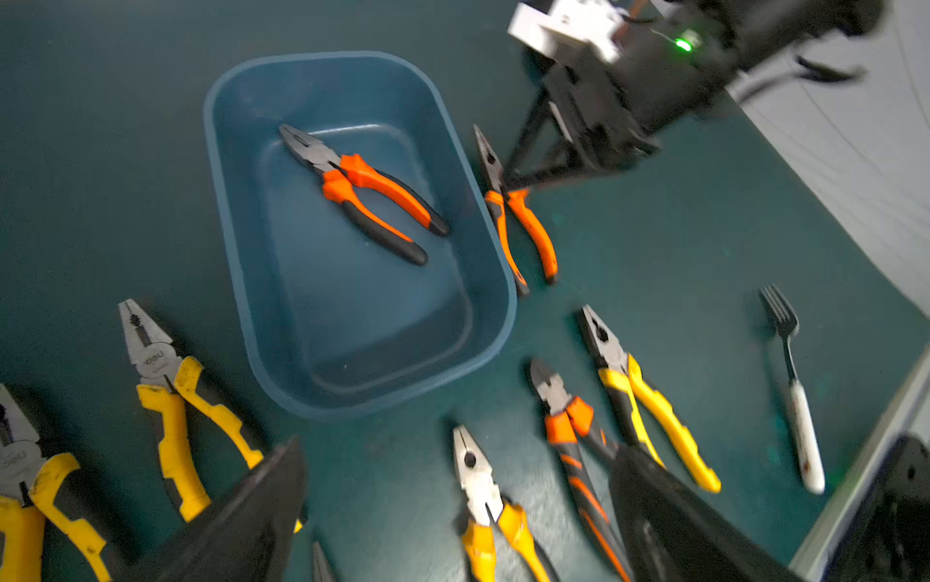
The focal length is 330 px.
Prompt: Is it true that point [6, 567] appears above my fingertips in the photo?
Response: No.

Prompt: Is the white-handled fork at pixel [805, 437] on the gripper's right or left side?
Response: Right.

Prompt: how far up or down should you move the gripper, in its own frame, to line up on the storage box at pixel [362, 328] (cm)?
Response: 5.6 cm down.

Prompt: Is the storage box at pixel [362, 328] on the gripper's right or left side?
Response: Left.

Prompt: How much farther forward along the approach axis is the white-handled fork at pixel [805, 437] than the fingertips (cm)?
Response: 14.4 cm.

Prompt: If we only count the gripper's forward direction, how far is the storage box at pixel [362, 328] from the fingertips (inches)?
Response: 5.8 in.

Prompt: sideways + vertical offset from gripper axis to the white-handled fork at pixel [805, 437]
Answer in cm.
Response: 31.8 cm to the right, 16.7 cm down.

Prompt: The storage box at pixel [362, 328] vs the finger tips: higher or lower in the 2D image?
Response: Higher.

